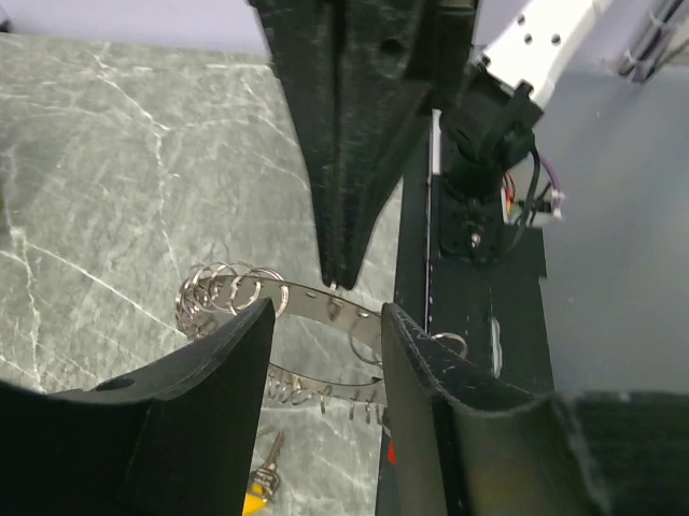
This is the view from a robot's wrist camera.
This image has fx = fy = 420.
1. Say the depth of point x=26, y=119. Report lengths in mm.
570
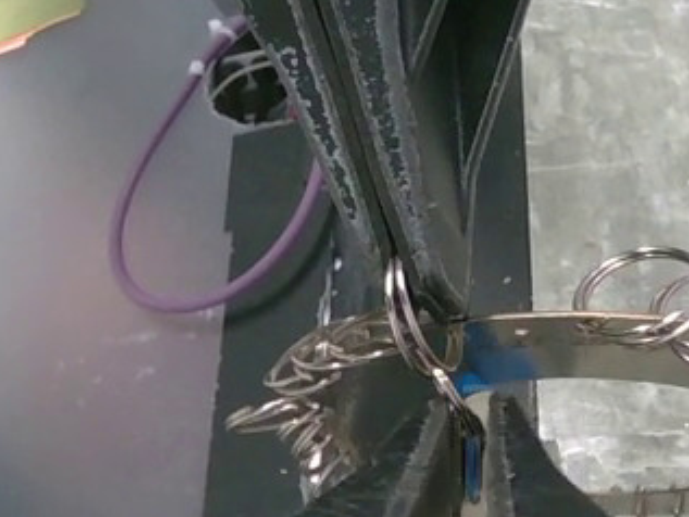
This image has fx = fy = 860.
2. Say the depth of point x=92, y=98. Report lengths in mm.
572
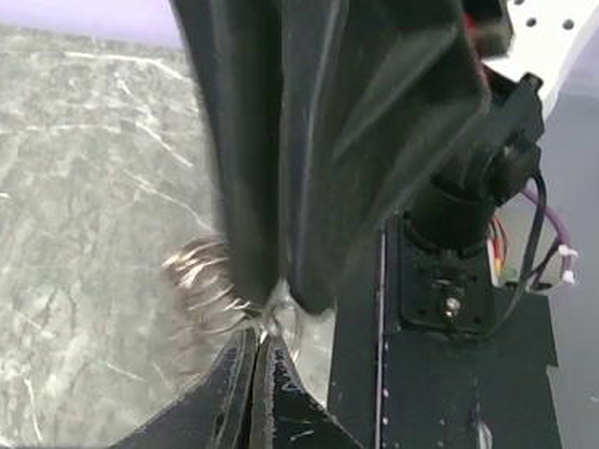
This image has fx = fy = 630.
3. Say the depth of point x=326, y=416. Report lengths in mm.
95
